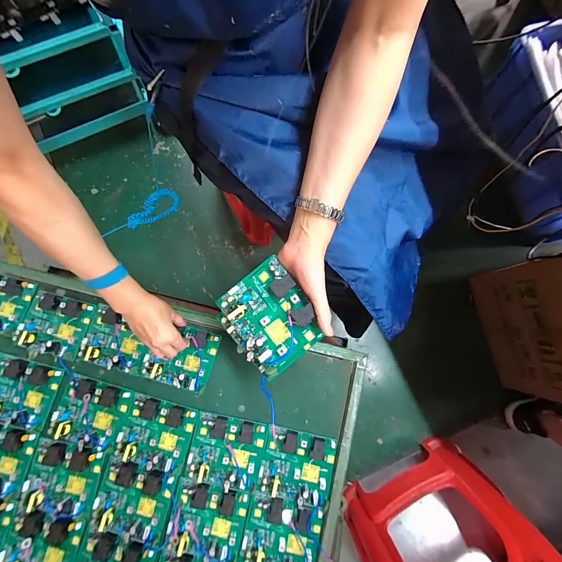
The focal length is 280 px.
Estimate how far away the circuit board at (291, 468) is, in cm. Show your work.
Edges: (261, 461), (332, 474)
True size: about 12.9 cm
Size in pixels = sqrt((332 - 261)^2 + (474 - 461)^2) = 72 px
Depth = focal length * true size / size in pixels = 280 * 12.9 / 72 = 50.2 cm
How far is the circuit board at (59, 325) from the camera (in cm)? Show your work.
Edges: (59, 294), (33, 356)
True size: about 13.3 cm
Size in pixels = sqrt((59 - 33)^2 + (356 - 294)^2) = 67 px
Depth = focal length * true size / size in pixels = 280 * 13.3 / 67 = 55.6 cm
